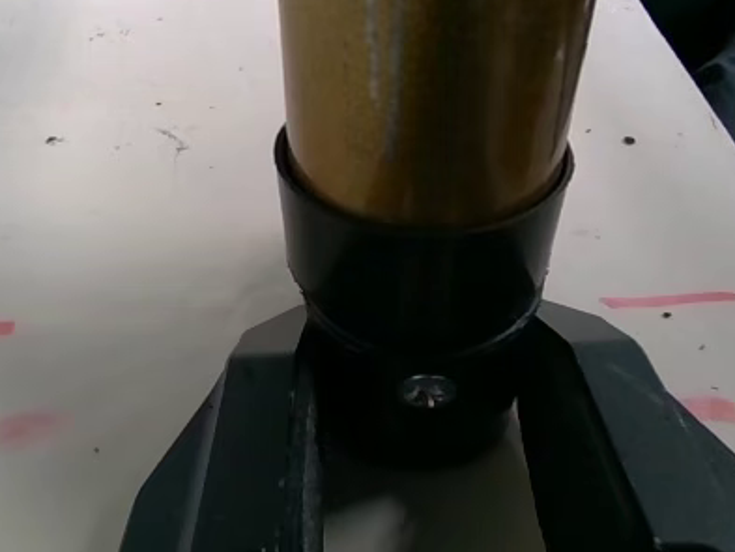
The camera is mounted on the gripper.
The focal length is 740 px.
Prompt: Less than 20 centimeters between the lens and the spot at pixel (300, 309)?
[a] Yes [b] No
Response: [a] Yes

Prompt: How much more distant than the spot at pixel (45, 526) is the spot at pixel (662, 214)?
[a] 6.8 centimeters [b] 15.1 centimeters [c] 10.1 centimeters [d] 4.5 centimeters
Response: [d] 4.5 centimeters

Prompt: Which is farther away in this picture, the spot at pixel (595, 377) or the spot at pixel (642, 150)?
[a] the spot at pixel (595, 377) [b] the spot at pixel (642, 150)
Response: [b] the spot at pixel (642, 150)

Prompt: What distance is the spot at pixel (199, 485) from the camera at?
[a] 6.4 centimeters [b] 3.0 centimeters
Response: [a] 6.4 centimeters

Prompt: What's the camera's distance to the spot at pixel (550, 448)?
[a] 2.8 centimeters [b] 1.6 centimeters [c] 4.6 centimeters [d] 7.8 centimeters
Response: [d] 7.8 centimeters

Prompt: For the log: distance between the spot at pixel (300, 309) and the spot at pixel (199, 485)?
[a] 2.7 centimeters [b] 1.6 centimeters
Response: [a] 2.7 centimeters

